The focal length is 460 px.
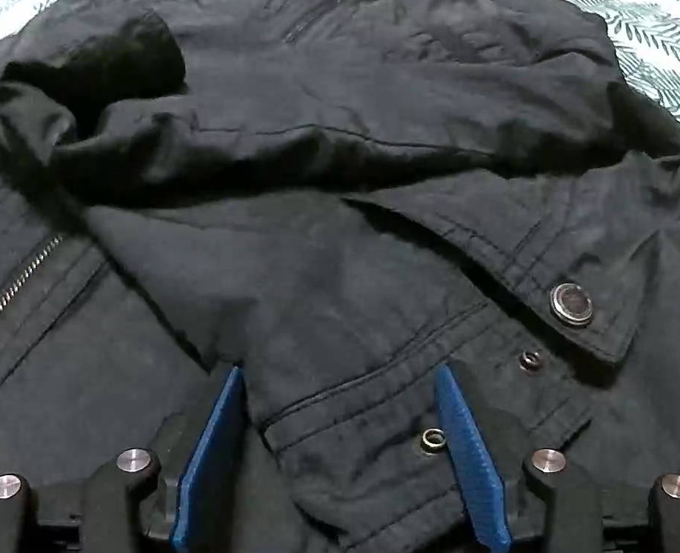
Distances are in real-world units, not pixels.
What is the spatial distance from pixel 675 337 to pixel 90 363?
7.70 inches

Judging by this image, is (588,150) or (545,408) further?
(588,150)

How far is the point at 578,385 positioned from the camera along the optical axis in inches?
4.88

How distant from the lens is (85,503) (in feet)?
0.206

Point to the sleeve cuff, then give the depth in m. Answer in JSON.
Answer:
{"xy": [411, 433], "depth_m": 0.110}

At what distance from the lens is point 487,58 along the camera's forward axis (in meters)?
0.257

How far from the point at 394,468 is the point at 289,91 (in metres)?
0.146

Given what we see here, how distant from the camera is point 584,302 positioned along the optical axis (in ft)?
0.449

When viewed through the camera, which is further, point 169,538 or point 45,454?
point 45,454

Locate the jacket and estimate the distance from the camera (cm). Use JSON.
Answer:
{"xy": [352, 99], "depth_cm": 17.4}

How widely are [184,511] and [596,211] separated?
0.187 m

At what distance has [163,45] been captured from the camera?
17.5cm

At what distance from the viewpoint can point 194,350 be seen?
128 mm

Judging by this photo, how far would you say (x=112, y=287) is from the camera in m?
0.140

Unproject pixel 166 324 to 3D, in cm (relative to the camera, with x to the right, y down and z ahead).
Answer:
(-5.3, 1.5, 13.3)

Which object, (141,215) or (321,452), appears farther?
(141,215)

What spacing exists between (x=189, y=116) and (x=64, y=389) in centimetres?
10.4

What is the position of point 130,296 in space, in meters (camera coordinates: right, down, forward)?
(-0.069, 0.007, 0.139)

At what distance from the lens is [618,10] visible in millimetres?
406
